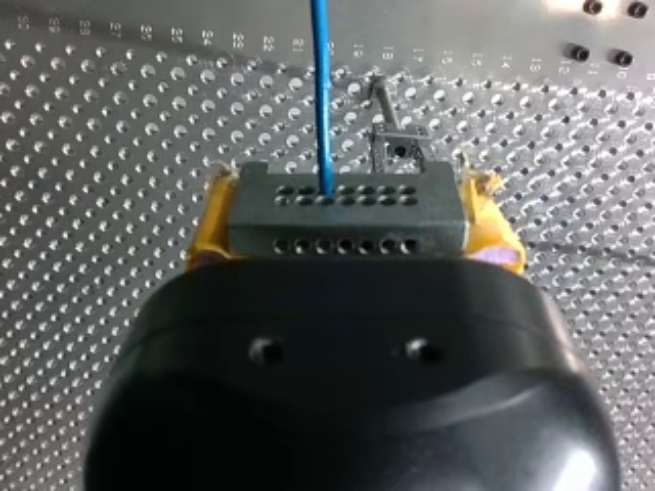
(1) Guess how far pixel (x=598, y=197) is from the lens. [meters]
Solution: roughly 0.465 m
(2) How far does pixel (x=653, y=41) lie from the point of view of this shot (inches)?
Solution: roughly 16.2 in
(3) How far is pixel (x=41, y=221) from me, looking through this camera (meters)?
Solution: roughly 0.472 m
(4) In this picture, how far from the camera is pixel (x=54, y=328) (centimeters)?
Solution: roughly 52.2 cm
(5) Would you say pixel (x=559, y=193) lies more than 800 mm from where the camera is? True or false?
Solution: false
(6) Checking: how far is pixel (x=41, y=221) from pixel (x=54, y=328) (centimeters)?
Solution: roughly 10.2 cm
